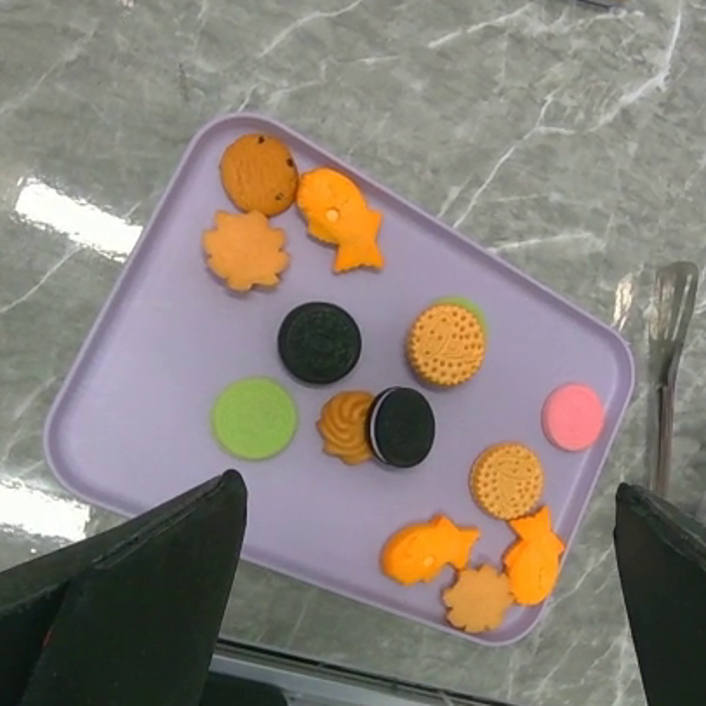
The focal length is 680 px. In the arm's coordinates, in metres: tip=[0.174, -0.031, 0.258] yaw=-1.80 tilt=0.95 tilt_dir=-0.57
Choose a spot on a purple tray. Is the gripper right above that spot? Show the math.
Purple tray: at (131, 442)
Going straight down, the gripper lands at: (258, 439)
Error right in the picture ~ -0.063 m
Error up in the picture ~ -0.001 m
Picture right, in the arm's axes = (cos(yaw), sin(yaw)) = (cos(-1.80), sin(-1.80)) = (-0.227, -0.974)
Picture up, in the arm's axes = (-sin(yaw), cos(yaw)) = (0.974, -0.227)
Move = error right * picture right + error up * picture up = -0.063 * (-0.227, -0.974) + (-0.001) * (0.974, -0.227) = (0.013, 0.062) m
Target = tip + move = (0.174, -0.031) + (0.013, 0.062) = (0.187, 0.031) m
Length of the move = sqrt(0.013**2 + 0.062**2) = 0.063 m
Lined up (within 0.02 m)? 0.063 >= 0.02, so no
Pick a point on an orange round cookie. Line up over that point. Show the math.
Orange round cookie: at (505, 479)
Going straight down, the gripper lands at: (258, 439)
Error right in the picture ~ 0.149 m
Error up in the picture ~ -0.026 m
Picture right, in the arm's axes = (cos(yaw), sin(yaw)) = (cos(-1.80), sin(-1.80)) = (-0.227, -0.974)
Picture up, in the arm's axes = (-sin(yaw), cos(yaw)) = (0.974, -0.227)
Move = error right * picture right + error up * picture up = 0.149 * (-0.227, -0.974) + (-0.026) * (0.974, -0.227) = (-0.059, -0.139) m
Target = tip + move = (0.174, -0.031) + (-0.059, -0.139) = (0.115, -0.170) m
Length of the move = sqrt((-0.059)**2 + (-0.139)**2) = 0.151 m
Lined up to begin with (within 0.02 m)? 0.151 >= 0.02, so no
